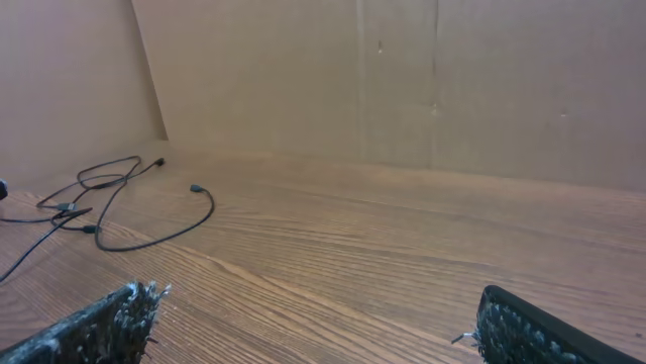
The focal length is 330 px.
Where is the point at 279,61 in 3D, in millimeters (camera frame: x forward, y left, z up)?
(716, 89, 261)

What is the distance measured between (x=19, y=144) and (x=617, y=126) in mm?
1197

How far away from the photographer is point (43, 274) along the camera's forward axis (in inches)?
17.65

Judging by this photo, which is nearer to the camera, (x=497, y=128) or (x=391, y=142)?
(x=497, y=128)

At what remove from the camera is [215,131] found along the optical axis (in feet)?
3.00

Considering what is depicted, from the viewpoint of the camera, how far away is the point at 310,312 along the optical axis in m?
0.34

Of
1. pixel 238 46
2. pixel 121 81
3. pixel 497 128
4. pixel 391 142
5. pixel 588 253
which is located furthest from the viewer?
pixel 121 81

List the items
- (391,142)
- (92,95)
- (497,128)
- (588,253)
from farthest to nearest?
1. (92,95)
2. (391,142)
3. (497,128)
4. (588,253)

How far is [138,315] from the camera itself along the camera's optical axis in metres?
0.09

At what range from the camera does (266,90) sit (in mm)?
766

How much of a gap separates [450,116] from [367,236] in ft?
0.92

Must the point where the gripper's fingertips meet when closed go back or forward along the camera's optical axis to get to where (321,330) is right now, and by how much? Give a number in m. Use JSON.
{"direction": "forward", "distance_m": 0.222}

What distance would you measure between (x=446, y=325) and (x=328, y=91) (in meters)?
0.51

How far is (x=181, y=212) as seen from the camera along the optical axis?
576 millimetres

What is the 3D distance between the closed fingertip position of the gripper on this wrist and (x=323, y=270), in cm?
31.1

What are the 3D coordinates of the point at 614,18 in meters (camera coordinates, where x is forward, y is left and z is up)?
(0.426, -0.386, 0.211)

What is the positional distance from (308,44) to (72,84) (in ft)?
2.17

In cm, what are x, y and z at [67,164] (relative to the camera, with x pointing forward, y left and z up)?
(87.4, 68.1, 4.3)

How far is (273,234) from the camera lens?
0.48m

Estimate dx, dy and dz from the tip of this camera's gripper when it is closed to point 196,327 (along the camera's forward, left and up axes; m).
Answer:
(0.243, 0.128, -0.117)

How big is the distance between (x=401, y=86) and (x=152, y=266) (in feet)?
1.64

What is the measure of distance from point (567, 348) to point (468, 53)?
0.56 metres

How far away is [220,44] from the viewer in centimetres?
78.4

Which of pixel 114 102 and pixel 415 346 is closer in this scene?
pixel 415 346

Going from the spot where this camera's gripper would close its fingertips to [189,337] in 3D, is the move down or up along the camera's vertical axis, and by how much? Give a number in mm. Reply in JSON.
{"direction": "down", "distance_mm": 122}

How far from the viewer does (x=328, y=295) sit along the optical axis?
35.8cm

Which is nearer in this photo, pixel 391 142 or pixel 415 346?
pixel 415 346
